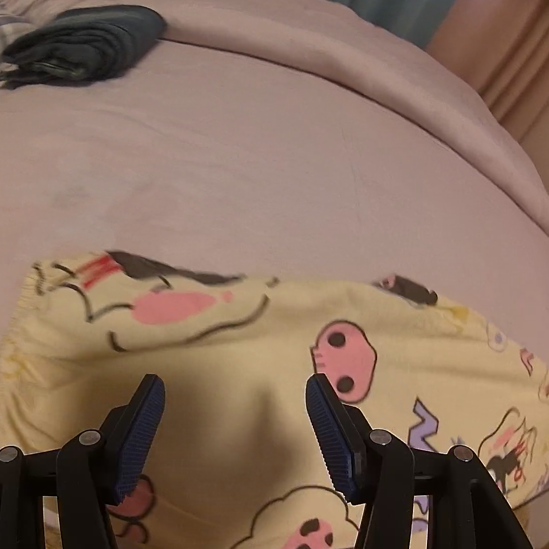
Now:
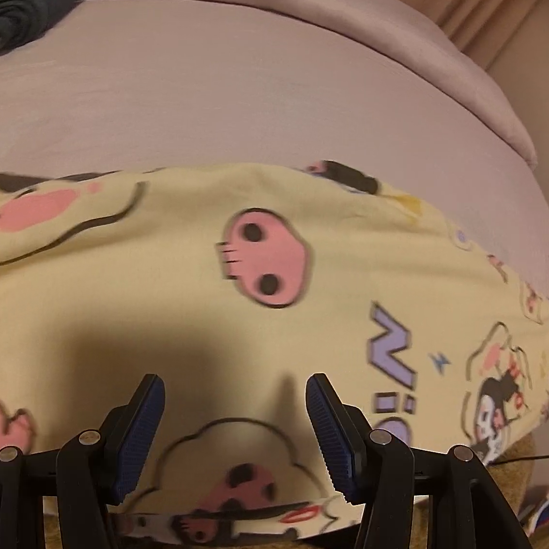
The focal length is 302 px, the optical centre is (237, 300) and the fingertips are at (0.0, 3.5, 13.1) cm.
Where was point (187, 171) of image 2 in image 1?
[299, 287]
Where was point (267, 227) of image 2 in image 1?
[349, 336]
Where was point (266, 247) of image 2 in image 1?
[346, 353]
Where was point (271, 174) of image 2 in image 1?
[358, 292]
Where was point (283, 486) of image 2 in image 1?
[338, 535]
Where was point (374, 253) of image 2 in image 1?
[423, 358]
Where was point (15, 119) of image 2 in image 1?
[115, 173]
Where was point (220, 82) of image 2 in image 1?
[308, 175]
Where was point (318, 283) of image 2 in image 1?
[378, 381]
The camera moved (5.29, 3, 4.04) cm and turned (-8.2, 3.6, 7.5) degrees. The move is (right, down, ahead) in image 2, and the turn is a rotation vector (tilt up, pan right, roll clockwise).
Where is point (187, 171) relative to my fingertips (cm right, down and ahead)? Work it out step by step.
Match in image 1: (299, 287)
Lens distortion: small
Without the rotation = (299, 287) rotated by (8.2, -3.6, -7.5) degrees = (275, 237)
Parallax in x = 275 − 187 = 88 px
Pixels from centre = 275 − 237 = 38 px
Depth = (focal length × move right − pixels from centre × move ahead) ÷ parallax = (302 × 5.29 − 38 × 4.04) ÷ 88 = (1597.58 − 153.52) ÷ 88 = 1444.06 ÷ 88 = 16.4 cm
Right of the camera ≈ -3.0 cm
Down from the camera ≈ -7.7 cm
Offset = (right, down, depth) − fingertips = (-3.0, -7.7, 16.4) − (0.0, 3.5, 13.1) = (-3.0, -11.2, 3.3) cm
Between the fingers? no
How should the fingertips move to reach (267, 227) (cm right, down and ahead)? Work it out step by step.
Match in image 1: (349, 336)
Lens distortion: too large to triangulate
Depth ≈ 17.9 cm
Right of the camera = (x − centre x) × depth ÷ focal length = (267 − 237) × 17.9 ÷ 302 = 1.8 cm
Down from the camera = (y − centre y) × depth ÷ focal length = (227 − 300) × 17.9 ÷ 302 = -4.3 cm
Offset = (right, down, depth) − fingertips = (1.8, -4.3, 17.9) − (0.0, 3.5, 13.1) = (1.8, -7.8, 4.8) cm
Between the fingers? no
